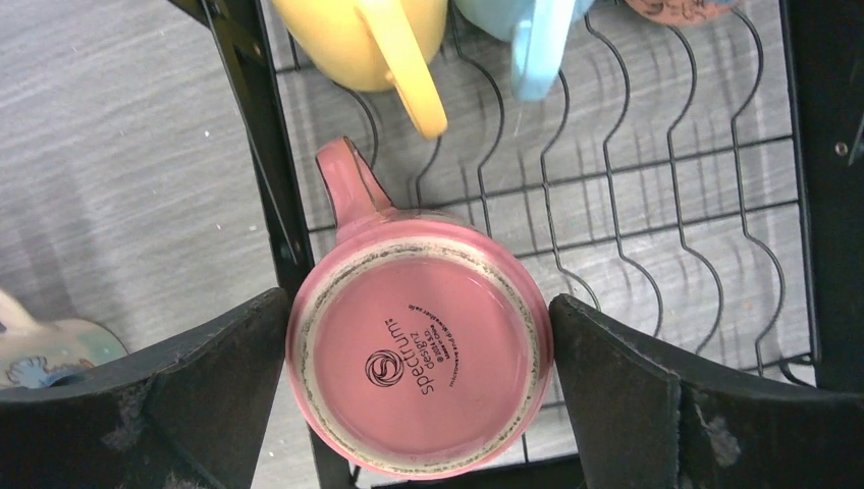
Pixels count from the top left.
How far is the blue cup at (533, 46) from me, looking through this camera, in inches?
Roughly 7.0 inches

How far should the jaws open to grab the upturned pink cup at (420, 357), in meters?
Roughly 0.079 meters

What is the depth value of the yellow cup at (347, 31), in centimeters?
Roughly 16.5 centimeters

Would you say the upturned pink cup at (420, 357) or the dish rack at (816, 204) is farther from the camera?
The dish rack

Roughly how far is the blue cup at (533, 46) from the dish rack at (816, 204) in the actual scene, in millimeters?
Roughly 186 millimeters

